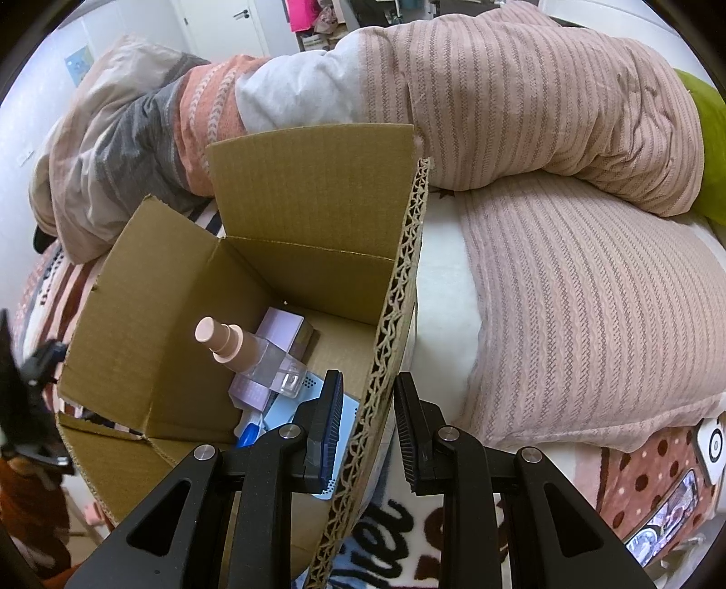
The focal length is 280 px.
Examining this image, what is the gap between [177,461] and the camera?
12.7 cm

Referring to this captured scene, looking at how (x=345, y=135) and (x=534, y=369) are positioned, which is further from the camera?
(x=534, y=369)

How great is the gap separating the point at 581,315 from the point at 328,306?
192 millimetres

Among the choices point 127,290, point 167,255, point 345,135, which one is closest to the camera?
point 345,135

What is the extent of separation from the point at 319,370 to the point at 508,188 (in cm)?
25.7

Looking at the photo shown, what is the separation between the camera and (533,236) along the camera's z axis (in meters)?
0.189

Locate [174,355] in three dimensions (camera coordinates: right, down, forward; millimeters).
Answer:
(-126, 31, 155)

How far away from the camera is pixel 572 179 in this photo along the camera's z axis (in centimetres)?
22.0

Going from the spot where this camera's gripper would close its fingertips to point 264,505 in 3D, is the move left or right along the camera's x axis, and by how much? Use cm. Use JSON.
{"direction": "left", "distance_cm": 2.3}

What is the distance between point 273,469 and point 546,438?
168 mm

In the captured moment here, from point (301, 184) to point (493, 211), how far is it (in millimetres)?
195

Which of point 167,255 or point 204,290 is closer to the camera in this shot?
point 167,255

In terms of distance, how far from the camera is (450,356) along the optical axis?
22.2 centimetres

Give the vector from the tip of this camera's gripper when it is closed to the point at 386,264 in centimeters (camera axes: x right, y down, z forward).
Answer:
(1.2, -6.1, 2.3)

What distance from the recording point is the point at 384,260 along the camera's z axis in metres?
0.149

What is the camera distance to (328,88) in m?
0.188

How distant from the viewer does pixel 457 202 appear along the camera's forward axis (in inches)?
11.94

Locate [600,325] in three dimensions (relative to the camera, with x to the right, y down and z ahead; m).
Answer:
(0.146, 0.010, 0.126)

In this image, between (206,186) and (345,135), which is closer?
(345,135)

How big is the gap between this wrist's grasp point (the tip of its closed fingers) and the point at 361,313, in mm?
100

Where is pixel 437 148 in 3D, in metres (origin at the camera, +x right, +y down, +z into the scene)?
(0.068, -0.146, 0.218)

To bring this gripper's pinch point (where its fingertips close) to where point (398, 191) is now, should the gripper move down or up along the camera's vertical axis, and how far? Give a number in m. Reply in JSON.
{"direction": "up", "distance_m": 0.090}

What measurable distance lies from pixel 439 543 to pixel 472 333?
0.178 m

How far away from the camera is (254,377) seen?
162 millimetres

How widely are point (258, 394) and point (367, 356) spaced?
0.095 meters

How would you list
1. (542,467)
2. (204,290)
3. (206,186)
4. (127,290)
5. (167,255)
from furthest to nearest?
(206,186), (204,290), (167,255), (127,290), (542,467)

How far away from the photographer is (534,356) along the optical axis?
147 mm
